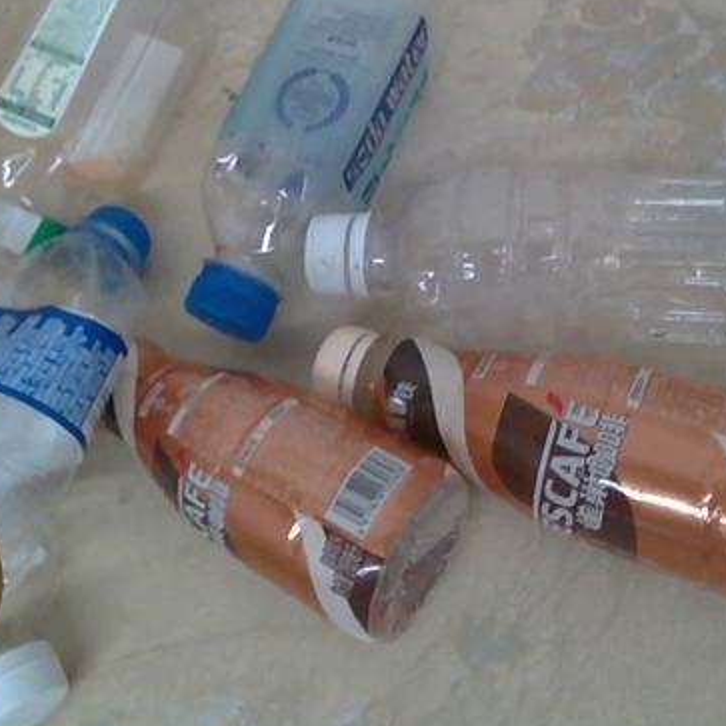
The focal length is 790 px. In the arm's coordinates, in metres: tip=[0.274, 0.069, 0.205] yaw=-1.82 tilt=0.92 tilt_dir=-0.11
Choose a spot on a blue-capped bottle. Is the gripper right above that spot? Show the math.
Blue-capped bottle: pixel (321, 113)
Going straight down, the gripper lands at: (493, 603)
Gap right in the image ≈ -0.050 m
Gap up in the image ≈ 0.164 m
Image right, in the arm's axes = (cos(yaw), sin(yaw)) = (cos(-1.82), sin(-1.82)) = (-0.247, -0.969)
Image up, in the arm's axes = (-sin(yaw), cos(yaw)) = (0.969, -0.247)
Move = gap right * image right + gap up * image up = -0.050 * (-0.247, -0.969) + 0.164 * (0.969, -0.247) = (0.171, 0.008) m
Target = tip + move = (0.274, 0.069) + (0.171, 0.008) = (0.445, 0.077) m
Distance to move = sqrt(0.171^2 + 0.008^2) = 0.171 m
Lined up (within 0.02 m)? 0.171 >= 0.02, so no
